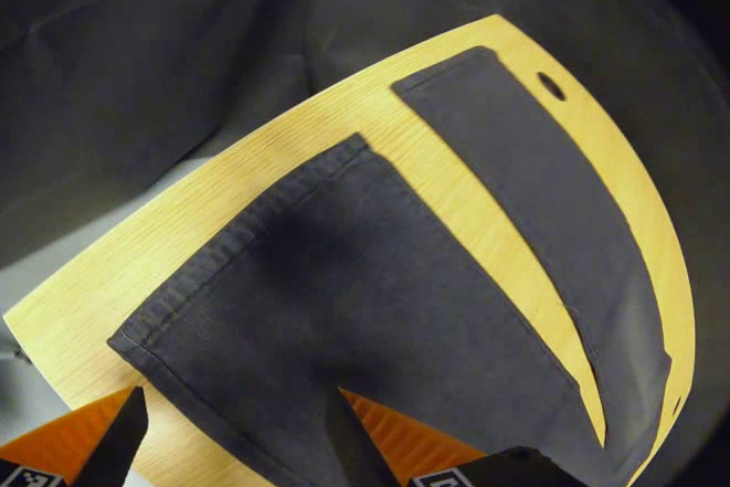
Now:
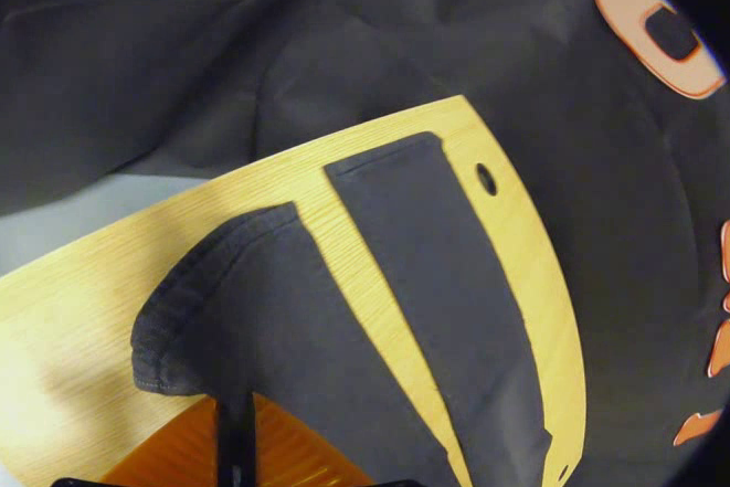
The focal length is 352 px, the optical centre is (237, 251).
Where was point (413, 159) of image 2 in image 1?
[475, 71]
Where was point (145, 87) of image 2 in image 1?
[192, 68]
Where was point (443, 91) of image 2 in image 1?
[479, 13]
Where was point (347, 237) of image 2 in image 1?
[439, 149]
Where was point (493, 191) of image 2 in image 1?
[561, 97]
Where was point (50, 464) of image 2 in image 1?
[174, 435]
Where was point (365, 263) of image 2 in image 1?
[464, 173]
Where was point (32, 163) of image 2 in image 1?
[103, 165]
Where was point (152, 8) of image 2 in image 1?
out of view
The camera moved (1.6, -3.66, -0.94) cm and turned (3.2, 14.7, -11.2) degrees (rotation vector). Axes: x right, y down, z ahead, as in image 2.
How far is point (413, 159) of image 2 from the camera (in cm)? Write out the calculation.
In image 1: (475, 71)
Lens distortion: too large to triangulate
Estimated depth ≈ 32.5 cm
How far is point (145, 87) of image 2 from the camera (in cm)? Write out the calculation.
In image 1: (192, 68)
Lens distortion: too large to triangulate
Estimated depth ≈ 59.0 cm
